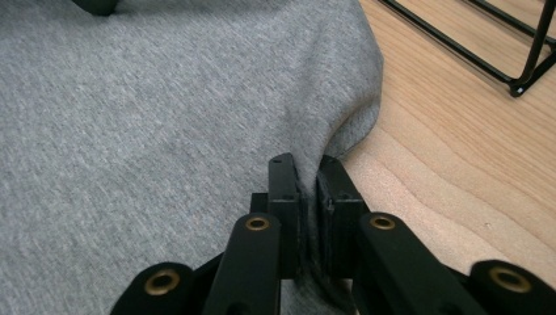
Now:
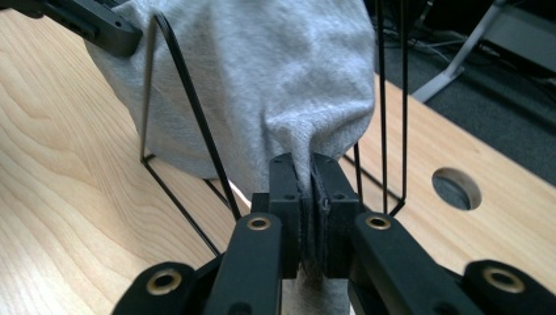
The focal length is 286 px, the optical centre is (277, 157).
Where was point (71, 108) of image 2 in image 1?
out of view
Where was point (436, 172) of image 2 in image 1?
out of view
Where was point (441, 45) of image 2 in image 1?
out of view
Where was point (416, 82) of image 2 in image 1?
out of view
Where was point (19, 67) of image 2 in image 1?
out of view
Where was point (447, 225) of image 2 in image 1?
out of view
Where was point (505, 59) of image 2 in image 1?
out of view
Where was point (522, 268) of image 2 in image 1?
out of view
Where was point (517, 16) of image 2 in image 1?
out of view
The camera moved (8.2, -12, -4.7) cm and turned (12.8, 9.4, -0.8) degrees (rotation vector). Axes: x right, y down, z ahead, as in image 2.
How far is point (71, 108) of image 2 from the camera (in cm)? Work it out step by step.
In image 1: out of view, so can't triangulate
Estimated depth ~ 29.4 cm
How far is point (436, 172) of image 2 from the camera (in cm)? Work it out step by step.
In image 1: out of view, so can't triangulate
Estimated depth ~ 29.9 cm
